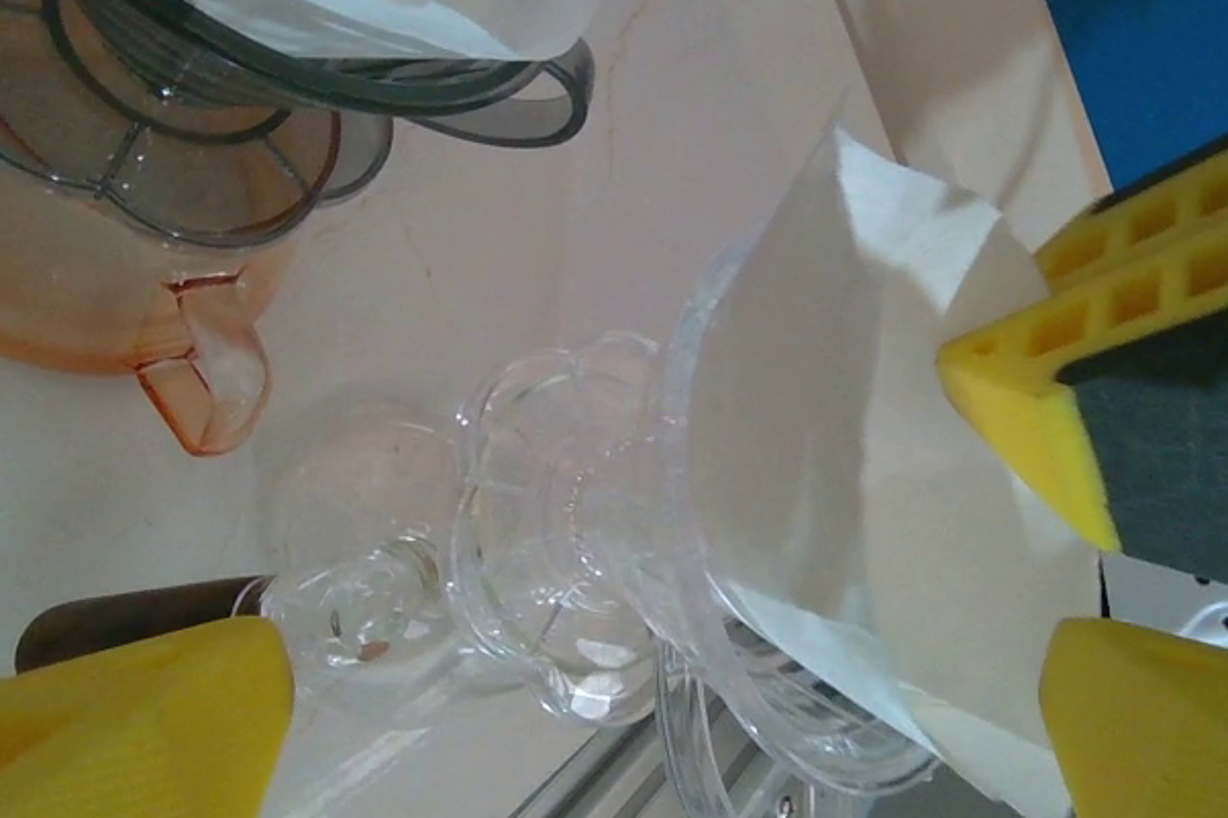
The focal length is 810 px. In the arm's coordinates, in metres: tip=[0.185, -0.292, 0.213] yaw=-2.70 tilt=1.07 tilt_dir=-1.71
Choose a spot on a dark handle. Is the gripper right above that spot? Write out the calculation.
Dark handle: pixel (96, 625)
Going straight down, the gripper lands at: (314, 666)
Gap right in the picture ~ -0.031 m
Gap up in the picture ~ 0.009 m
Picture right, in the arm's axes = (cos(yaw), sin(yaw)) = (cos(-2.70), sin(-2.70)) = (-0.904, -0.427)
Picture up, in the arm's axes = (-sin(yaw), cos(yaw)) = (0.427, -0.904)
Move = gap right * picture right + gap up * picture up = -0.031 * (-0.904, -0.427) + 0.009 * (0.427, -0.904) = (0.032, 0.005) m
Goal = tip + move = (0.185, -0.292) + (0.032, 0.005) = (0.217, -0.287) m
Length of the move = sqrt(0.032**2 + 0.005**2) = 0.032 m
Lined up (within 0.02 m)? 0.032 >= 0.02, so no
